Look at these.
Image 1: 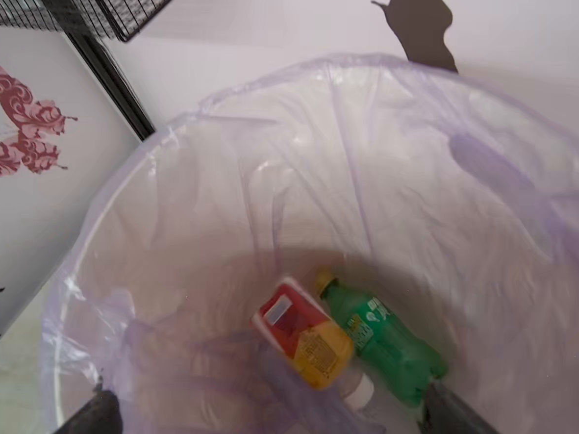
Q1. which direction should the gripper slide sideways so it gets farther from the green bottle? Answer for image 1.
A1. left

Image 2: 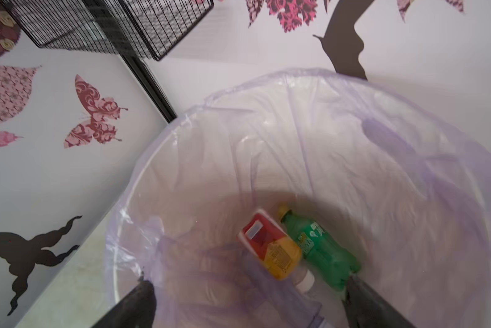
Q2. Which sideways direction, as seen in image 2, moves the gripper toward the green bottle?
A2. right

